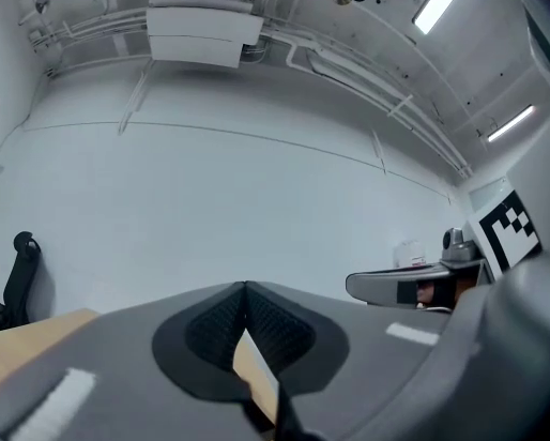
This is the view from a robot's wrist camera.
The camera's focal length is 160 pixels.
line length the surface at x=314, y=160 to the surface at x=315, y=111	750 mm
farther item, the surface at x=375, y=140 vs the surface at x=184, y=80	the surface at x=375, y=140
camera-to-surface at x=263, y=148 distance	1187 mm
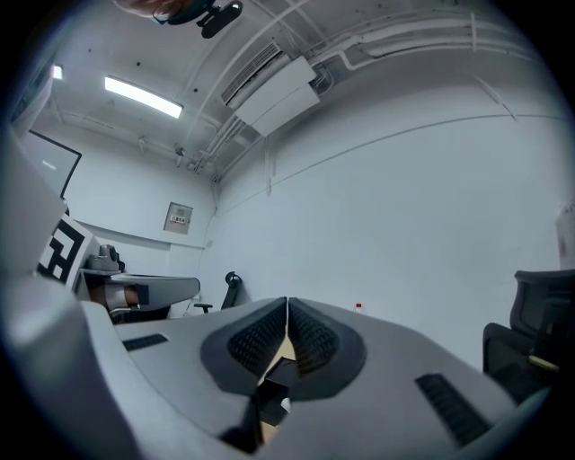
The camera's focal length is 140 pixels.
line length the surface at x=239, y=284 to the surface at x=254, y=140	2344 mm
farther item, the surface at x=220, y=251 vs the surface at x=336, y=237	the surface at x=220, y=251
camera-to-surface at x=239, y=284 distance	1497 mm
